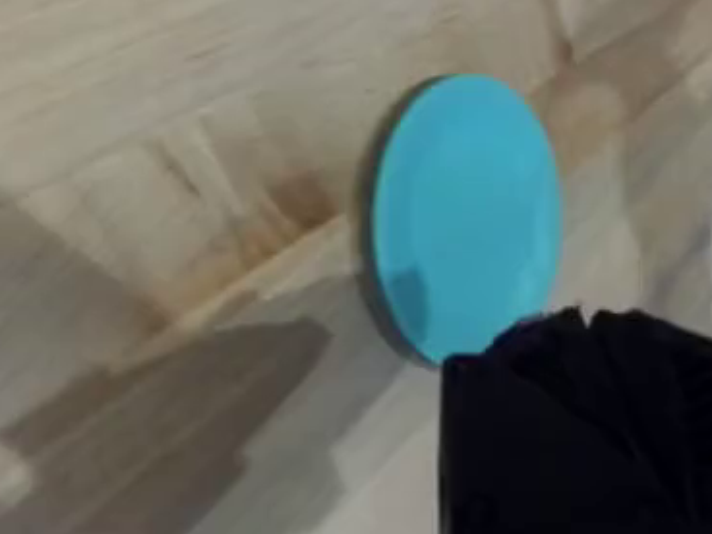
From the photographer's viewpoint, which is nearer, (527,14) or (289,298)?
(289,298)

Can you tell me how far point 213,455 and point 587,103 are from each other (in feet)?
0.797

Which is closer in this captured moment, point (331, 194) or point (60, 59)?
point (60, 59)

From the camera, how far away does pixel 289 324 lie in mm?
225

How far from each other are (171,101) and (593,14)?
0.758 ft

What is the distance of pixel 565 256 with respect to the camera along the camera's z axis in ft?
1.092

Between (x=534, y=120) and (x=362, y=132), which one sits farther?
(x=534, y=120)

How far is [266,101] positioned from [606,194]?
21.2cm

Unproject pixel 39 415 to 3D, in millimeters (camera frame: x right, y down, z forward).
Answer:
(-75, 35, 177)

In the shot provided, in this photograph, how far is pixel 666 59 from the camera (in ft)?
1.289

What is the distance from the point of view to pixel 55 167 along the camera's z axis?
0.177m

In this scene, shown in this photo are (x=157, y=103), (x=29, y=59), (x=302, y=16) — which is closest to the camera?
(x=29, y=59)

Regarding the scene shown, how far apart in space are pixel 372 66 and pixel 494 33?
0.072m

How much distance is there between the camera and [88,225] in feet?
0.599

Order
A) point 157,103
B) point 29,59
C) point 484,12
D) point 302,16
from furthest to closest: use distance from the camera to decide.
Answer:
point 484,12
point 302,16
point 157,103
point 29,59

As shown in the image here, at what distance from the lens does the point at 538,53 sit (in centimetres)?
30.8

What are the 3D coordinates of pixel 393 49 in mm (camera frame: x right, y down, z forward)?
(14, -77, 249)

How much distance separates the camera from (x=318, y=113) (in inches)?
8.99

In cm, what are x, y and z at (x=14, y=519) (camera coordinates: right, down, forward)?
(-8.0, 5.9, 17.4)

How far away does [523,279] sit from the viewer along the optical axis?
0.299 meters

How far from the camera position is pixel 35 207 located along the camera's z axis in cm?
17.5

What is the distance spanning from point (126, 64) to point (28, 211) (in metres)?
0.045

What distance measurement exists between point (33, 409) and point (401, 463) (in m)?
0.134
